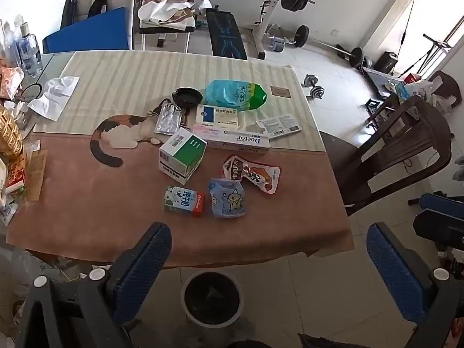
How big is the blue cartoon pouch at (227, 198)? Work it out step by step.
True size ≈ 9.0 cm
Edge pixels: (227, 179), (227, 218)
Size in the image = 218 - 179 = 39 px
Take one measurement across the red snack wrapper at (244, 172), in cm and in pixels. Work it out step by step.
True size ≈ 14.9 cm
Edge pixels: (222, 166), (278, 182)
Size in the image = √((278 - 222)² + (182 - 166)²) = 58 px
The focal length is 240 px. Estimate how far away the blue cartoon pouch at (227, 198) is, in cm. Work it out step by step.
Depth = focal length × true size / size in the image = 240 × 9.0 / 39 = 55.4 cm
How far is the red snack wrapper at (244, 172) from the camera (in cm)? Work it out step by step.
Depth = focal length × true size / size in the image = 240 × 14.9 / 58 = 61.7 cm
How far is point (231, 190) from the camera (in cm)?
53.5
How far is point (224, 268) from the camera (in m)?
1.093
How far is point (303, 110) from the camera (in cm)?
84.8
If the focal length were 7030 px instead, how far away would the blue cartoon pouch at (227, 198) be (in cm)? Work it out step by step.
Depth = focal length × true size / size in the image = 7030 × 9.0 / 39 = 1622.3 cm
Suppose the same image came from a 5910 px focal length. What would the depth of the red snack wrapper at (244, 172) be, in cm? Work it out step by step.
Depth = focal length × true size / size in the image = 5910 × 14.9 / 58 = 1518.3 cm
